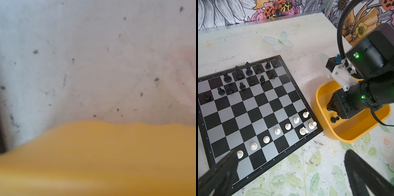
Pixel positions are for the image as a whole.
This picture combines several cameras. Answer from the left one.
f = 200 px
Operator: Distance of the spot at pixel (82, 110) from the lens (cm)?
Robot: 9.9 centimetres
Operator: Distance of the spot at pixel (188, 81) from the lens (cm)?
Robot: 8.5 centimetres
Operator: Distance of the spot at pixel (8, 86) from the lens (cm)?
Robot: 10.5 centimetres
